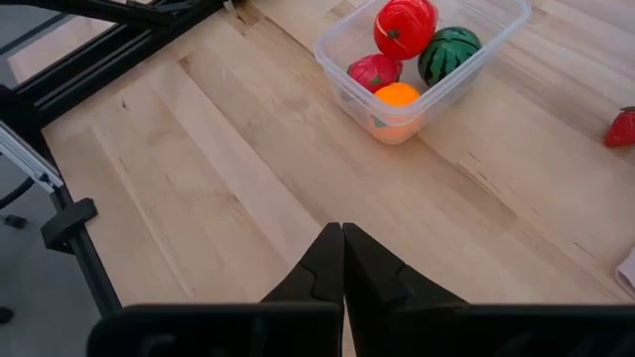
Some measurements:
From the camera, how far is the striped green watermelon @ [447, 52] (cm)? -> 30.1 cm
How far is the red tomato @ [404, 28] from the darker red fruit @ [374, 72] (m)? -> 0.047 m
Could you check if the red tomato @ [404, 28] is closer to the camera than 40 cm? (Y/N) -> Y
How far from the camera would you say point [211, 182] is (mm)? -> 352 mm
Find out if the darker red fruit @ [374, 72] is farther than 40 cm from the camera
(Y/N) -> N
